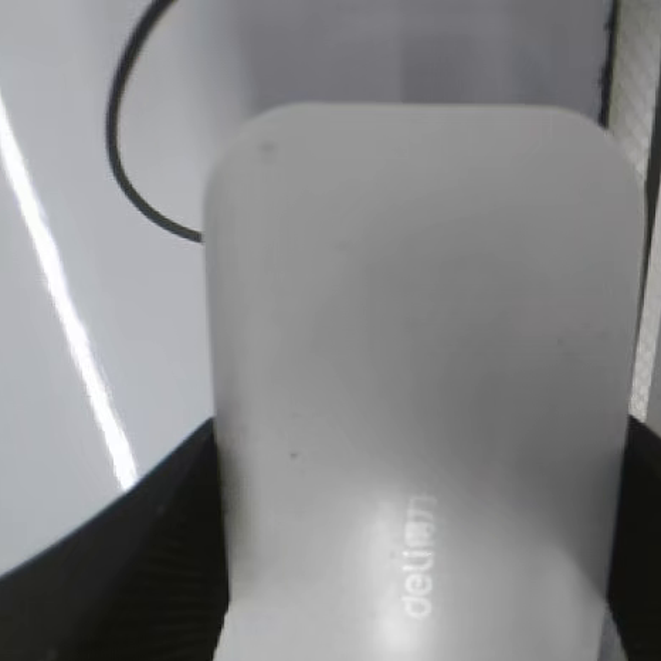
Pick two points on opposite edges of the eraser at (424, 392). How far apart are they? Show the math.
Physical span ≈ 6.0 cm
Edges: (216, 392), (627, 392)
Apparent span = 627 − 216 = 411 px
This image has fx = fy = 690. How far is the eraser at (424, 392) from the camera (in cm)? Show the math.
Depth = focal length × physical span ÷ apparent span = 690 × 6.0 ÷ 411 = 10.1 cm
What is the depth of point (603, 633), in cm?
11.3
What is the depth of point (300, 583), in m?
0.108
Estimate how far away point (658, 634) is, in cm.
9.2
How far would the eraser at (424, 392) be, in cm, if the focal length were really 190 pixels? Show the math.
Depth = focal length × physical span ÷ apparent span = 190 × 6.0 ÷ 411 = 2.8 cm
